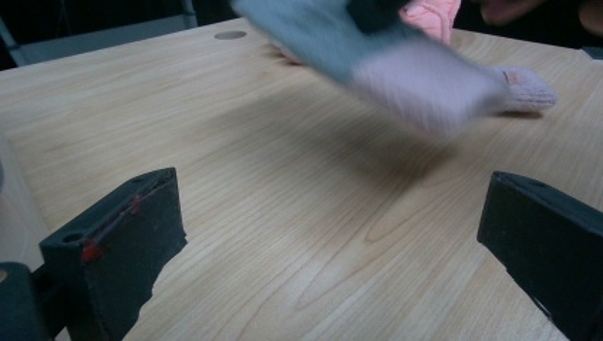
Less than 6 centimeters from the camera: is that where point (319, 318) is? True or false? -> false
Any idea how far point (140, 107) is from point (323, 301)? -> ~25.1 centimeters
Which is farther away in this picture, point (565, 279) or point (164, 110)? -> point (164, 110)
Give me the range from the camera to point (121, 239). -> ~6.7 centimeters
